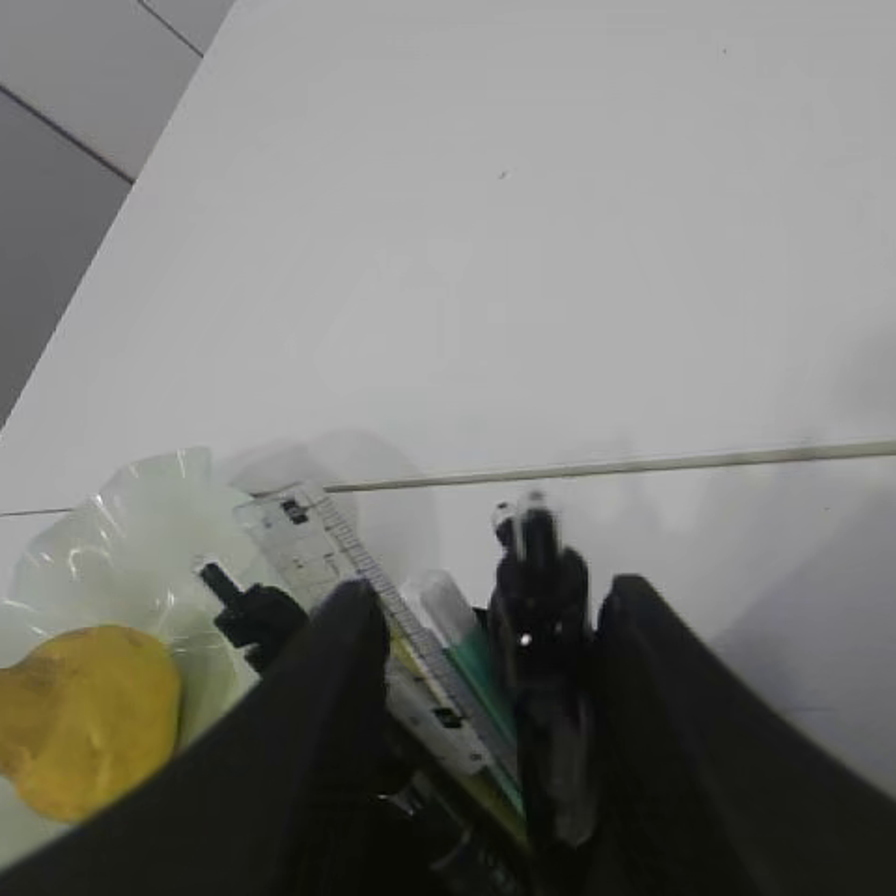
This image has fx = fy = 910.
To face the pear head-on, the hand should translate 15.0 cm left and 17.5 cm down.
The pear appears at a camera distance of 34.5 cm.
